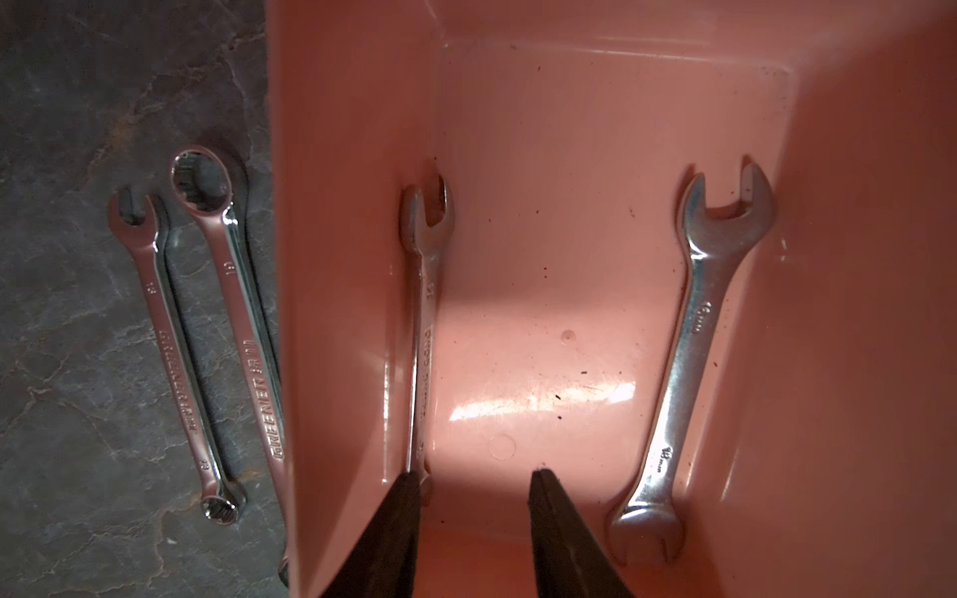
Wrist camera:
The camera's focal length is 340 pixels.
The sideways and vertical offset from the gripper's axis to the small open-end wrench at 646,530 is 3 inches right and 3 inches down.
